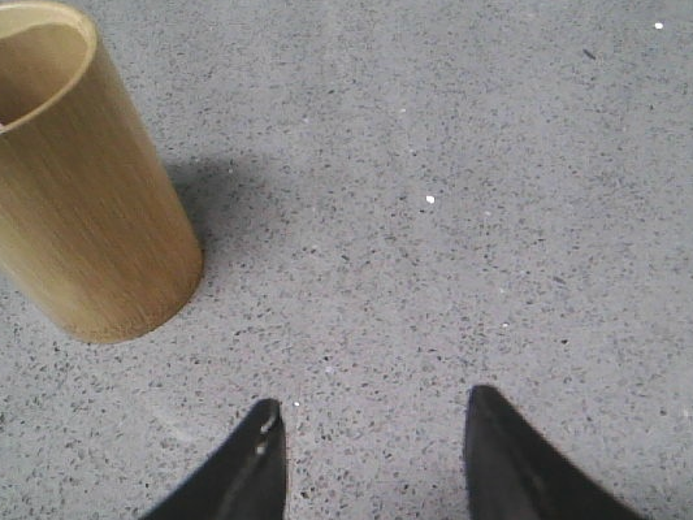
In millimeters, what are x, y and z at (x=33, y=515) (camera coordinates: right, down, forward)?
(-126, 103, 265)

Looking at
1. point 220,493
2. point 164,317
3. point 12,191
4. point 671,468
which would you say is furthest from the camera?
point 164,317

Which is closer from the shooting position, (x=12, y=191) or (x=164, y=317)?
(x=12, y=191)

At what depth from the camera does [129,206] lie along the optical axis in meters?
0.26

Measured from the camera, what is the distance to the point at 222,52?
0.44 meters

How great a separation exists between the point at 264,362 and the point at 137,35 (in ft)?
0.94

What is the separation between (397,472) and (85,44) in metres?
0.21

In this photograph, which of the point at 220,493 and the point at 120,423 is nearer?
the point at 220,493

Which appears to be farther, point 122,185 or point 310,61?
point 310,61

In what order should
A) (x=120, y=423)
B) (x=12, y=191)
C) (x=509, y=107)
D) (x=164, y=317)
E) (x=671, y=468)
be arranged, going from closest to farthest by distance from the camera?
(x=12, y=191) < (x=671, y=468) < (x=120, y=423) < (x=164, y=317) < (x=509, y=107)

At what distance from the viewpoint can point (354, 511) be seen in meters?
0.25

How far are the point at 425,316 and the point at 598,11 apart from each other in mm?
267

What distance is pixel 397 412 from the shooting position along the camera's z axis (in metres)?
0.27

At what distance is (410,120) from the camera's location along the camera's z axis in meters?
0.38

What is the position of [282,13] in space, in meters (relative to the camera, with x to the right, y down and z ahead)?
(-0.045, -0.175, 0.462)

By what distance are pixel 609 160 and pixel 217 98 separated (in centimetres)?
23.9

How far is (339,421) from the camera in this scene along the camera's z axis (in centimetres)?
27.5

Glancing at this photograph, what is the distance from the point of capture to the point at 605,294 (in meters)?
0.30

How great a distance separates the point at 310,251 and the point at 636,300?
159mm

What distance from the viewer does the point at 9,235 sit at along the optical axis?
0.785 ft

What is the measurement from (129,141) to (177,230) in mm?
57

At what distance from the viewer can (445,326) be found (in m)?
0.30

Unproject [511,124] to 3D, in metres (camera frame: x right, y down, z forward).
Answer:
(0.097, -0.079, 0.372)
